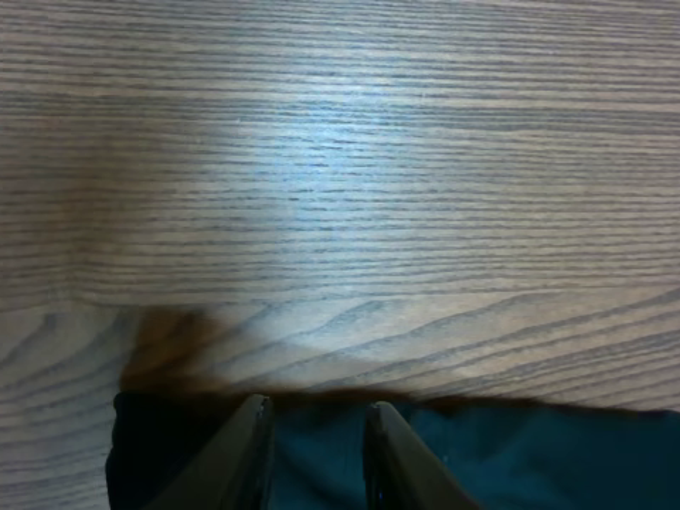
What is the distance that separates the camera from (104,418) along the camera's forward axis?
0.206m

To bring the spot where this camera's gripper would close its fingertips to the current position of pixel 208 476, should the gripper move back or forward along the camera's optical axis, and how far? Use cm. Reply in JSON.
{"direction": "back", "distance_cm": 3.4}

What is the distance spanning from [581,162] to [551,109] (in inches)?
1.24

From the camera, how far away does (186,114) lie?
0.188 m

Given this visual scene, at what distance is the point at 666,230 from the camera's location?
253mm

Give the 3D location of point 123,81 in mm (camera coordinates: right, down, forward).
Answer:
(-87, -70, 180)

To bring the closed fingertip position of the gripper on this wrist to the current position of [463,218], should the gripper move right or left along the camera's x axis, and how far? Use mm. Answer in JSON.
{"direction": "right", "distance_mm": 65}

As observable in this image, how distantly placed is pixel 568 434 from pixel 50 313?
0.274 m

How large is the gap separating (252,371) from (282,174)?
94mm

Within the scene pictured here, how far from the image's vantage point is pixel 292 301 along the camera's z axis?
0.706 feet

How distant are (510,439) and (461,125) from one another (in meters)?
0.170

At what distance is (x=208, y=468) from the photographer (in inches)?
2.47

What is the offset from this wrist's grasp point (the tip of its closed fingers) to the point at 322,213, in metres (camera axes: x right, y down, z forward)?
(-0.003, -0.053, 0.114)

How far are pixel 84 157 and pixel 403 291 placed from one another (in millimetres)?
153

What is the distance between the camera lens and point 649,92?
0.233 metres

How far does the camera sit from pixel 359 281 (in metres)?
0.220

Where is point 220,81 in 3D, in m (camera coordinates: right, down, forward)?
(-0.050, -0.072, 0.188)

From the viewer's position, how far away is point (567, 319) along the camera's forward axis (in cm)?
25.1

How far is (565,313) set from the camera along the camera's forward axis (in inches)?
9.86

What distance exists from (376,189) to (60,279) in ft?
0.470

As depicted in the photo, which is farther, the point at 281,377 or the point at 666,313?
the point at 666,313

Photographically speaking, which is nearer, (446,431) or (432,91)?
(432,91)

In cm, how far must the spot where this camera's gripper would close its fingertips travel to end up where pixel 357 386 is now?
14.1

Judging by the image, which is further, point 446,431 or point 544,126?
point 446,431

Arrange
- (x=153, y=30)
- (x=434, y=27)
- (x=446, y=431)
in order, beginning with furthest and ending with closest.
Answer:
(x=446, y=431) → (x=434, y=27) → (x=153, y=30)

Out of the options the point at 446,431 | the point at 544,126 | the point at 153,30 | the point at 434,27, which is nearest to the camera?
the point at 153,30

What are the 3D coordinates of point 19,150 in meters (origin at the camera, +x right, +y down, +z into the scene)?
(-0.128, -0.042, 0.177)
